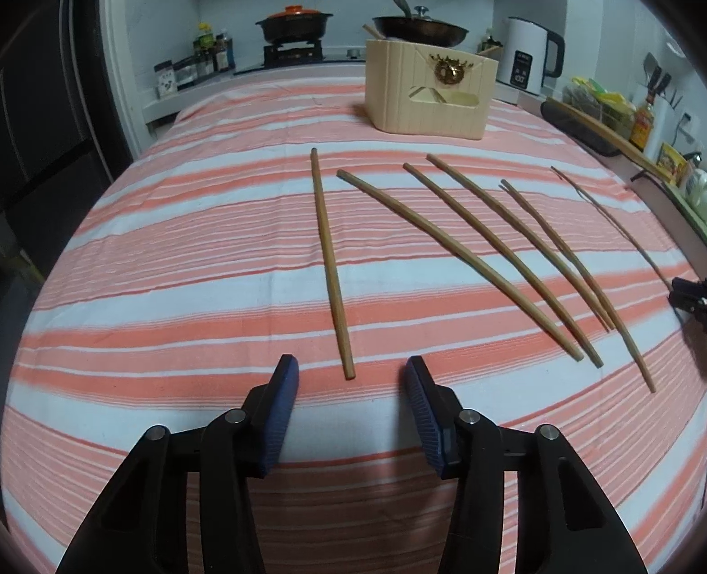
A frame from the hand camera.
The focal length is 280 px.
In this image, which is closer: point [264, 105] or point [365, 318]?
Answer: point [365, 318]
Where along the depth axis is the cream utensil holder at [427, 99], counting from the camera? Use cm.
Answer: 27.6 centimeters
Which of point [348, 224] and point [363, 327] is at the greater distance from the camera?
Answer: point [348, 224]
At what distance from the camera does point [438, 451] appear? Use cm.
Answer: 6.6 centimeters
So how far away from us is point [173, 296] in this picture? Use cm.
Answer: 14.8 centimeters
